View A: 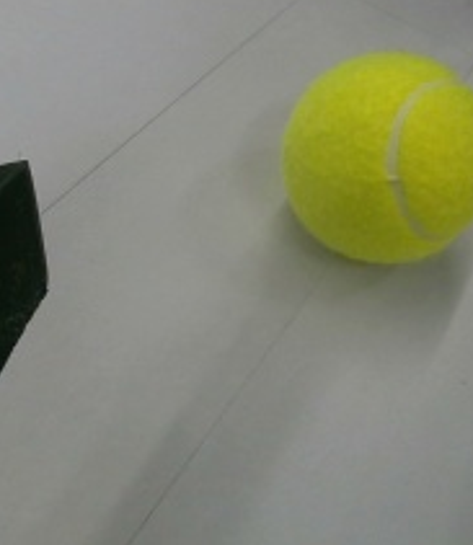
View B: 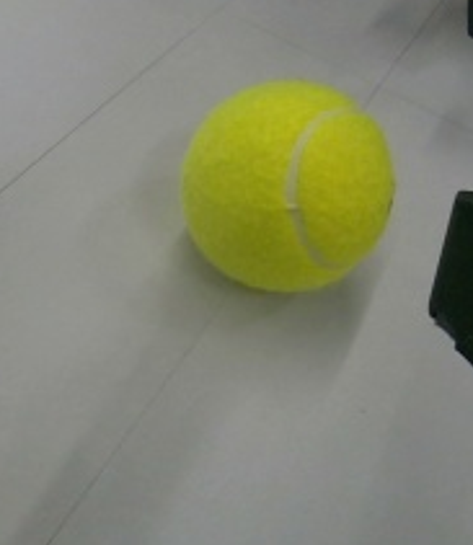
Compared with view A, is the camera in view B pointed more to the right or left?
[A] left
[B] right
[B]

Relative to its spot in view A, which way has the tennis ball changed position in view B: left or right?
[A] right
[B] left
[B]

